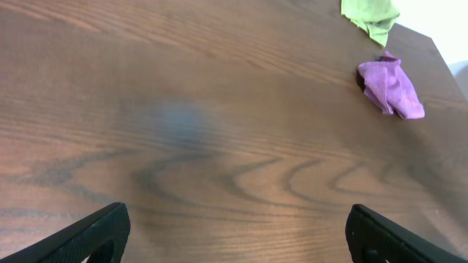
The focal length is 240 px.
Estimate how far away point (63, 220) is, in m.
0.244
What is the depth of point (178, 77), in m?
0.371
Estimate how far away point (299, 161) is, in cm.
39.7
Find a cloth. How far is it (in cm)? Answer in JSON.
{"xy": [389, 90], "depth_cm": 54.3}
